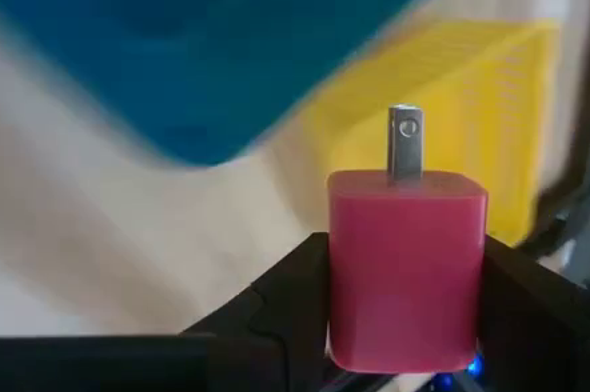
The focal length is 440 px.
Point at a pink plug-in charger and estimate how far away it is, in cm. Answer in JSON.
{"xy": [407, 212], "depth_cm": 8.5}
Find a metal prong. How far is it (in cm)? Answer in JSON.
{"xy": [405, 144], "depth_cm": 10.9}
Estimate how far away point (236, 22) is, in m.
0.149
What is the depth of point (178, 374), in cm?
3.6
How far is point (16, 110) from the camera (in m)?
0.144
